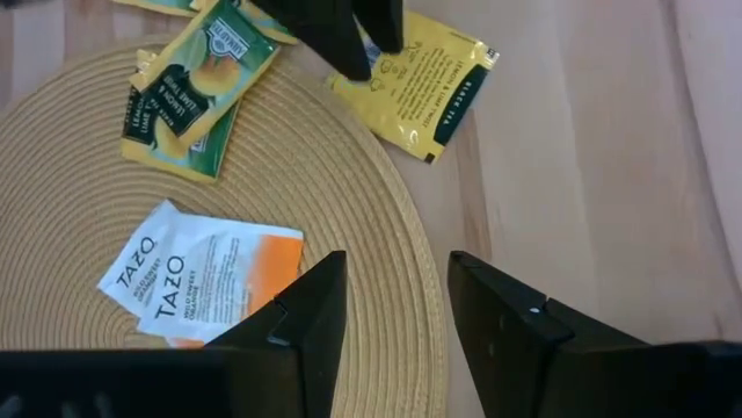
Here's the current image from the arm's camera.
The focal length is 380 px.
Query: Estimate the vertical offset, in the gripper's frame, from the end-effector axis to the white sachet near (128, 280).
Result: Down: 6.1 cm.
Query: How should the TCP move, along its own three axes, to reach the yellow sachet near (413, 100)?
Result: Right: 1.3 cm, then up: 3.9 cm, then forward: 10.5 cm.
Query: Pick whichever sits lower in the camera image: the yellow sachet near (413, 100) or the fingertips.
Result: The fingertips.
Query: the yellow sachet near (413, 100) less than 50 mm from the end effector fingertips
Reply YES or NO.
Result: NO.
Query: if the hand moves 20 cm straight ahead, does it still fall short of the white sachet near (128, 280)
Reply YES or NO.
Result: NO.
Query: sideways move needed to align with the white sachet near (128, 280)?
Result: Left: 15.1 cm.
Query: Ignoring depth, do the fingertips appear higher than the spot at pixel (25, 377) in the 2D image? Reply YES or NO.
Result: YES.
